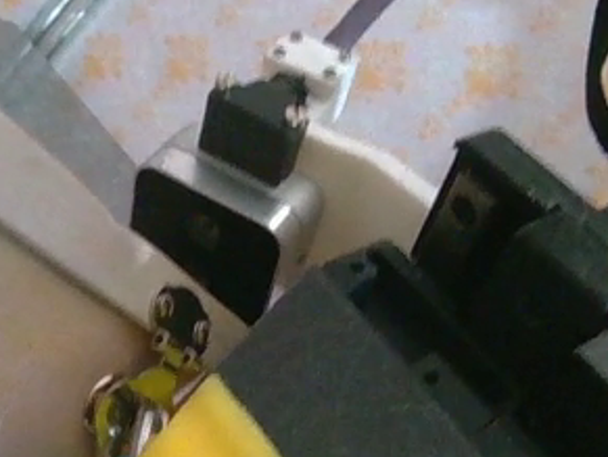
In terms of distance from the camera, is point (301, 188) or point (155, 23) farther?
point (155, 23)

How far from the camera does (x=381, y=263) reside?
16.2 cm

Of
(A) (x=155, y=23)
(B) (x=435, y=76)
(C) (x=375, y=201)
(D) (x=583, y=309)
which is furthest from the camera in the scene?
(A) (x=155, y=23)

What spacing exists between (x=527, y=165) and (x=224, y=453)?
0.08m

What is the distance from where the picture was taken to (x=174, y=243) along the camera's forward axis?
0.20 metres

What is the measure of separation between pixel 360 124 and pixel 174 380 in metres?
0.62

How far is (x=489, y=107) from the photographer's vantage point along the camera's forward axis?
72.9 cm

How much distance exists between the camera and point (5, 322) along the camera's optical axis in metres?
0.12

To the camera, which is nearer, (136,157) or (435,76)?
(435,76)

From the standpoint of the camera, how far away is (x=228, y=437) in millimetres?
119

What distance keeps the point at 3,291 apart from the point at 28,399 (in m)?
0.02

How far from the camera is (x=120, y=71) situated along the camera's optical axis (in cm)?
83.2

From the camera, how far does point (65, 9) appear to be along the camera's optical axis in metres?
0.82

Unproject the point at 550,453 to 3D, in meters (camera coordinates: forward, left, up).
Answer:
(0.138, -0.040, -0.037)

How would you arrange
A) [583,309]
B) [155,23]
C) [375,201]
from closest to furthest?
1. [583,309]
2. [375,201]
3. [155,23]

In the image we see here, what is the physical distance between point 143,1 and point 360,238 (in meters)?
0.69

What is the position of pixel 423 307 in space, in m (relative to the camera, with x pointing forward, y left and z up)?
(0.156, -0.022, -0.015)

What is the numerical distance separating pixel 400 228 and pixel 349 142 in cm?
2.3

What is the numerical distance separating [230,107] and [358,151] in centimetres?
3.1

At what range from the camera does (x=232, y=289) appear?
19.7 cm

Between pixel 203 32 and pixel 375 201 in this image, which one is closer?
pixel 375 201

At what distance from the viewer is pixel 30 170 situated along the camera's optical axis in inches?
4.71

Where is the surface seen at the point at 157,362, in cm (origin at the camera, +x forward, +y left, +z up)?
(15.7, 2.9, -2.6)
